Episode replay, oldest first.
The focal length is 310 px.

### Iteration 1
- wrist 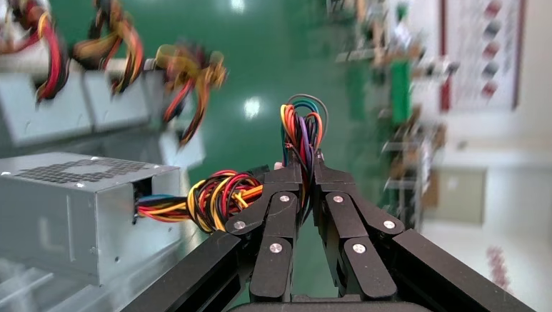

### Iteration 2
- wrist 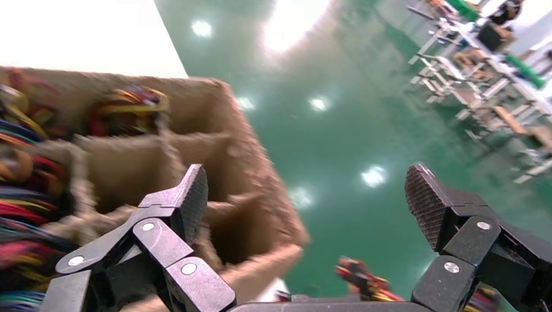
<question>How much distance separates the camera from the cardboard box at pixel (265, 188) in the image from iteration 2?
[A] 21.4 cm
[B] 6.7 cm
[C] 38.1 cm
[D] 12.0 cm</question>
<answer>C</answer>
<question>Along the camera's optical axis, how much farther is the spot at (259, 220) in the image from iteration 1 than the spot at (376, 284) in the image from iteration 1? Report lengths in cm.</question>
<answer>2.8 cm</answer>
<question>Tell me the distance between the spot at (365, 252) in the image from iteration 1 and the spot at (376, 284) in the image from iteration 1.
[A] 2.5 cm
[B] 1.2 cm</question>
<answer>B</answer>
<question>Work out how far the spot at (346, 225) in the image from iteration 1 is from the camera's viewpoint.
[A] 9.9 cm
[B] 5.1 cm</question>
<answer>A</answer>
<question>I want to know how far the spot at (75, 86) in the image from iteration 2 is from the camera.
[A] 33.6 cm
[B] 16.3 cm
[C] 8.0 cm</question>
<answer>A</answer>
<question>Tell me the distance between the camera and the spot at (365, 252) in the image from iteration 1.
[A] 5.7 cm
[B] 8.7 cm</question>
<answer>B</answer>
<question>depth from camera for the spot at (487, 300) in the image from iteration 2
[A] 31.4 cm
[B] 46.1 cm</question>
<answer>A</answer>
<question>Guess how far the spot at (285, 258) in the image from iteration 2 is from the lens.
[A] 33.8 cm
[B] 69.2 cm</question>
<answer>A</answer>
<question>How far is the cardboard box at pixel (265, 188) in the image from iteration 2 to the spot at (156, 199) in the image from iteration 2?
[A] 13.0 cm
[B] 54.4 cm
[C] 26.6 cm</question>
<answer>C</answer>
